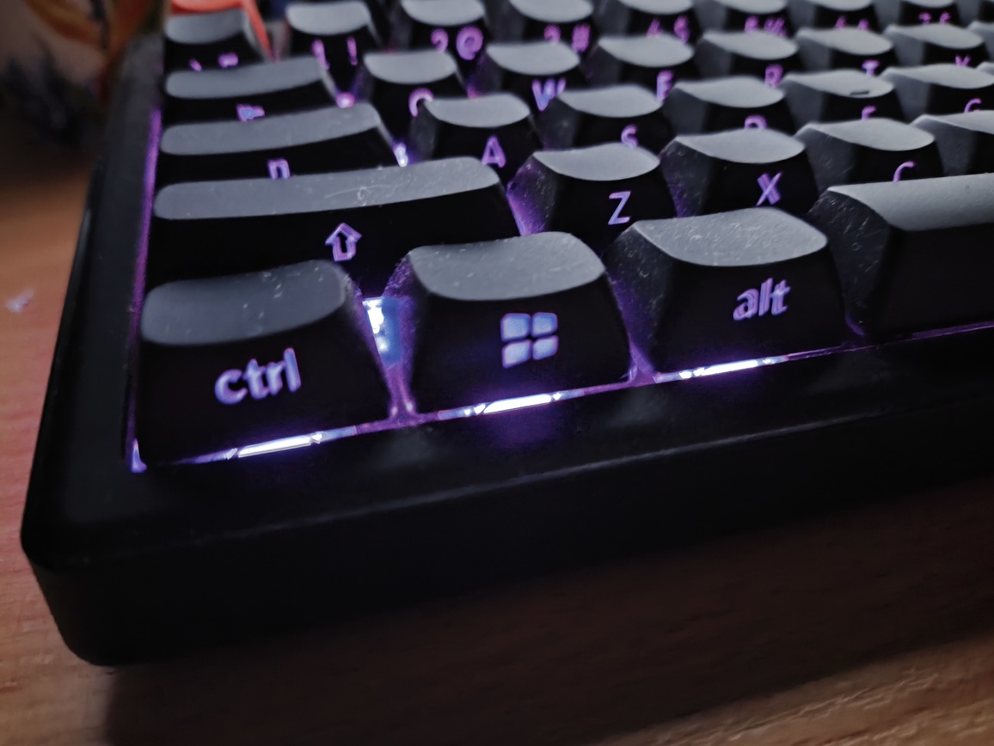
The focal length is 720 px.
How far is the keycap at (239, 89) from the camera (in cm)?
10.5
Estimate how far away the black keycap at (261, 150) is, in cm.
9.2
